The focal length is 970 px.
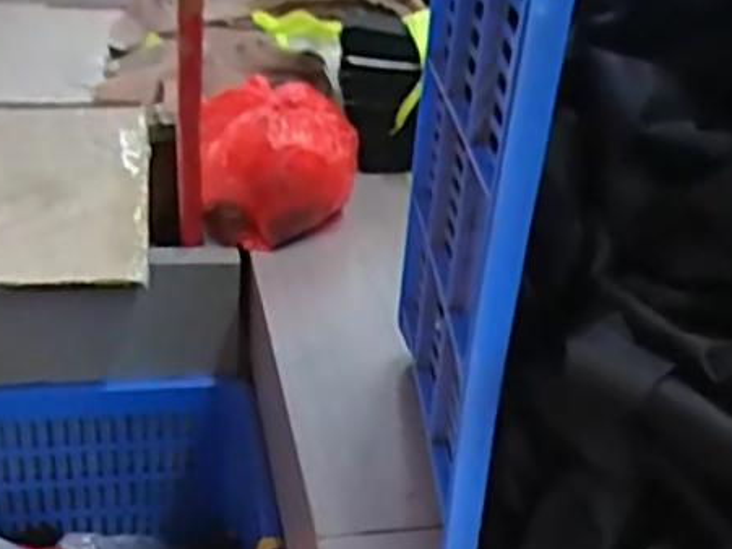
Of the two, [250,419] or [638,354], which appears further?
[250,419]

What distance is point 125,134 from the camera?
113.9 centimetres

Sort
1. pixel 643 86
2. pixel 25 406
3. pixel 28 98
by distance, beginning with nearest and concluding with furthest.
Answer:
pixel 643 86 → pixel 25 406 → pixel 28 98

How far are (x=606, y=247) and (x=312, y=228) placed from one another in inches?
20.82

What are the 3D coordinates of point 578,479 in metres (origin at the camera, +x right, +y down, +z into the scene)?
(0.103, 0.100, 0.473)

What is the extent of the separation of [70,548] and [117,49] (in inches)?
27.06

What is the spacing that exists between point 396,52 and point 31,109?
0.46 metres

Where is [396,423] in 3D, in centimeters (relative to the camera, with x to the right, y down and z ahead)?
(2.3, 11.3, 73.8)

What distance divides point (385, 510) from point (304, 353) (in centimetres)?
20.2

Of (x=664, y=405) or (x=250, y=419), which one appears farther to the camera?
(x=250, y=419)

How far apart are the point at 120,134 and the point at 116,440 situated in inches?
14.68

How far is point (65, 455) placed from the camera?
0.98 meters

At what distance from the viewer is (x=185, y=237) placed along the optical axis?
960 millimetres

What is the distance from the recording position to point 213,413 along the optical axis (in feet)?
3.21

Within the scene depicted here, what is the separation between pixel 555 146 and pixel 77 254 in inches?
22.47

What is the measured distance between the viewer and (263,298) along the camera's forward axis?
896 mm

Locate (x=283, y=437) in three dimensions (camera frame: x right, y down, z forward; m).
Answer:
(-0.071, 0.141, 0.830)

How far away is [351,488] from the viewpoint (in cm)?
66.2

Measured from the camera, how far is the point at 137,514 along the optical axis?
104.1 cm

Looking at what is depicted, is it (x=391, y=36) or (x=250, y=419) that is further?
(x=391, y=36)

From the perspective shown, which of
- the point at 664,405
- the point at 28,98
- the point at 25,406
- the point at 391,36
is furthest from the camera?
the point at 28,98

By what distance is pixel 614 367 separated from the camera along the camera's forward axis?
1.360 feet

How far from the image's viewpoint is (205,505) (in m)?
1.05
